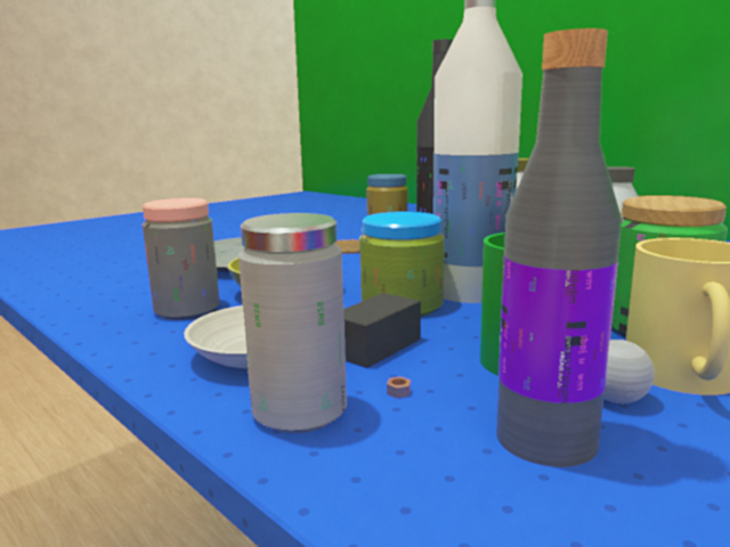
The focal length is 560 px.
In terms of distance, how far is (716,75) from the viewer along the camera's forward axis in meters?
0.840

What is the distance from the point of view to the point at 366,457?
330mm

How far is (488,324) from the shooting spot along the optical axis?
42.9 centimetres

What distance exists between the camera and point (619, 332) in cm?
50.0

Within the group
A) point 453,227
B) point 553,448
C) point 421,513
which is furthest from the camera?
point 453,227

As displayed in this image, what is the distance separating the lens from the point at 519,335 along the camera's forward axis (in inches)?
12.18

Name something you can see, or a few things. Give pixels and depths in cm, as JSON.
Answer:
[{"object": "nut", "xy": [398, 386], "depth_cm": 39.7}, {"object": "mug", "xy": [683, 312], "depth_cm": 38.5}, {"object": "ball", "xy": [627, 373], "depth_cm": 36.3}, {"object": "box", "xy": [380, 328], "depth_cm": 45.2}]

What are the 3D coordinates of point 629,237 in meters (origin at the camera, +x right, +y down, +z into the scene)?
(0.223, -0.030, 0.475)

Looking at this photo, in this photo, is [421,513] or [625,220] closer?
[421,513]

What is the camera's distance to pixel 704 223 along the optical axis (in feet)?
1.466

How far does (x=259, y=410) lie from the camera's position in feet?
1.168

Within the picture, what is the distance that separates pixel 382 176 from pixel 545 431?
62.5 cm

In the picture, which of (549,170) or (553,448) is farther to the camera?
(553,448)

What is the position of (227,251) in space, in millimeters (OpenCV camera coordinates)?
(-204, -33, 834)

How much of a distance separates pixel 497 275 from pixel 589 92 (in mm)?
162

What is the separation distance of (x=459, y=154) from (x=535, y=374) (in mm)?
311

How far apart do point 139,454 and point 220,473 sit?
1646mm

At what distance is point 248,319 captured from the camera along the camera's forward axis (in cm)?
34.4
